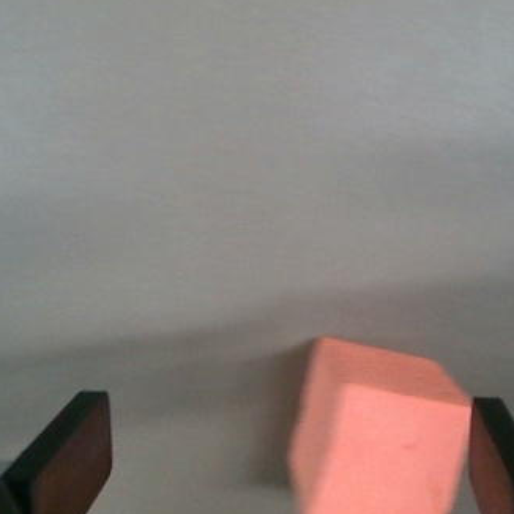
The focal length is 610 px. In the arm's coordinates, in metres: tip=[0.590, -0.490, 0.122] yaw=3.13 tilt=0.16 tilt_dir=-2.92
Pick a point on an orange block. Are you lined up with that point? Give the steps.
Orange block: pixel (379, 445)
Where the gripper would land: (268, 320)
Error right in the image: about 0.037 m
Error up in the image: about -0.034 m
Image right, in the arm's axes = (cos(yaw), sin(yaw)) = (cos(3.13), sin(3.13)) = (-1.000, 0.012)
Image up, in the arm's axes = (-sin(yaw), cos(yaw)) = (-0.012, -1.000)
Move = error right * image right + error up * image up = 0.037 * (-1.000, 0.012) + (-0.034) * (-0.012, -1.000) = (-0.037, 0.034) m
New position = tip + move = (0.590, -0.490) + (-0.037, 0.034) = (0.553, -0.456) m
Distance to move = sqrt((-0.037)^2 + 0.034^2) = 0.050 m
Lined up (within 0.02 m)? 0.050 >= 0.02, so no
